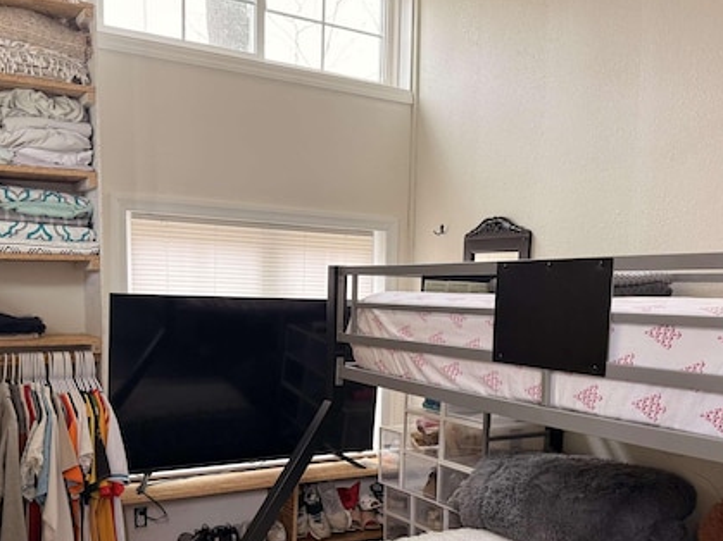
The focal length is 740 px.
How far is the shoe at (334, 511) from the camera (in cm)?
379.1
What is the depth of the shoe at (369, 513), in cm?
387.1
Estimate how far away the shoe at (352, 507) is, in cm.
382.0
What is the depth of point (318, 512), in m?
3.69
